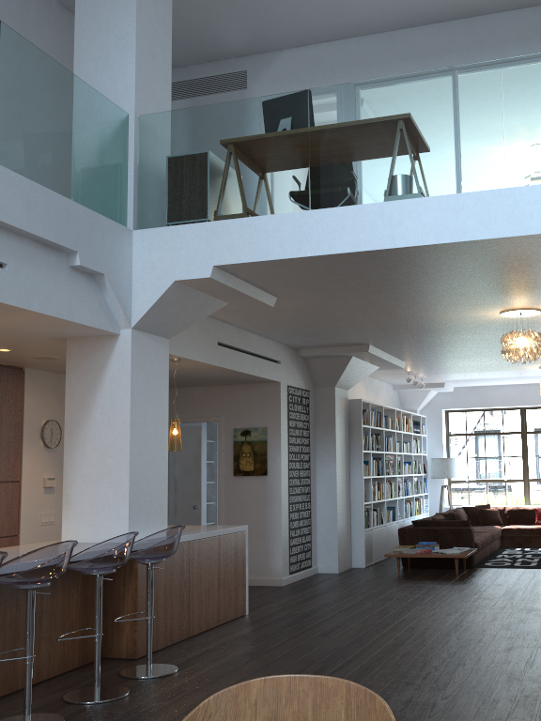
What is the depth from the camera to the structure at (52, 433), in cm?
887.9
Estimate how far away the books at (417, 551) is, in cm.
1115.4
